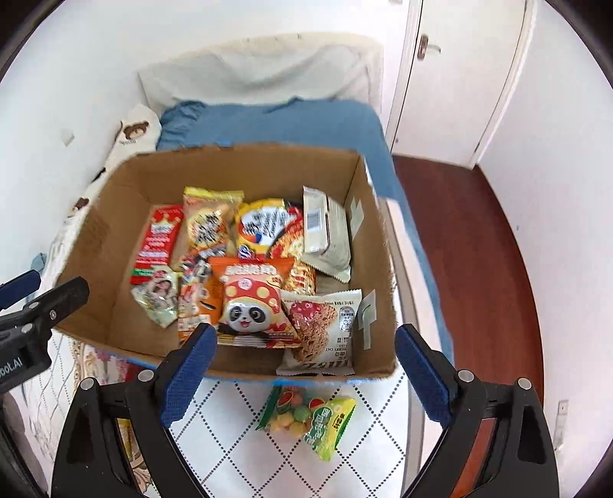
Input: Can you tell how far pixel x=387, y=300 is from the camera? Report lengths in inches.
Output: 7 inches
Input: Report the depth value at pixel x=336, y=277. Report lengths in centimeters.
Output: 29 centimeters
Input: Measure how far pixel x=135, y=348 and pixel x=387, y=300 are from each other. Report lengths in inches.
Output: 11 inches
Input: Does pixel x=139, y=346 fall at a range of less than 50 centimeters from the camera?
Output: Yep
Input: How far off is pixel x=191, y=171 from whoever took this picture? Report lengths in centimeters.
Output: 28 centimeters
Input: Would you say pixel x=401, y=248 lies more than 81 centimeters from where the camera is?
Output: Nope
